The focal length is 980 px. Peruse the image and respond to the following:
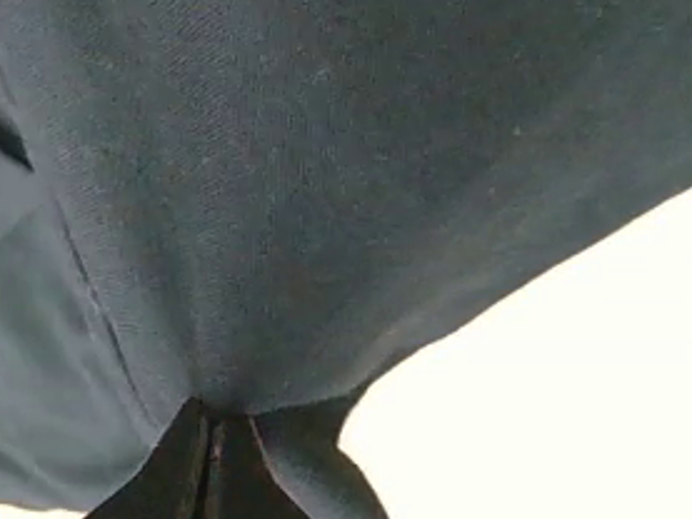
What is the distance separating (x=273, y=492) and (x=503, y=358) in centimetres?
13.9

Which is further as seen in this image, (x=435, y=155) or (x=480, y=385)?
(x=480, y=385)

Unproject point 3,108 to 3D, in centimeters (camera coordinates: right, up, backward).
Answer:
(-6.9, 3.1, -19.3)

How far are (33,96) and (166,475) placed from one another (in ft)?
0.322

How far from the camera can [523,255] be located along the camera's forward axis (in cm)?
20.3

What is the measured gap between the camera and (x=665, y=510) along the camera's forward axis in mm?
275

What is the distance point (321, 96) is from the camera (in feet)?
0.552

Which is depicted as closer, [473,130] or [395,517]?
[473,130]

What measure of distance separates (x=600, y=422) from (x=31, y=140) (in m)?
0.153

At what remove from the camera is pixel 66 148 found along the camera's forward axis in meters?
0.182

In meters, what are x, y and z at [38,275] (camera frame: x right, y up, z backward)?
(-0.075, -0.004, -0.231)

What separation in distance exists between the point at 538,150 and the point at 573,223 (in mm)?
24

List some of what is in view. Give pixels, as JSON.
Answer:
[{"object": "pinched cloth", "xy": [248, 135]}]

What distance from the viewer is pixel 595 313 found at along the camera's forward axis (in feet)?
0.716

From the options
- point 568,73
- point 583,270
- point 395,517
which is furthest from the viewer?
point 395,517

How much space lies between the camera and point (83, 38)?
0.169 metres

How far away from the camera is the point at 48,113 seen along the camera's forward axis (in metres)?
0.180

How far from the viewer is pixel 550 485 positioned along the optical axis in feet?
0.898
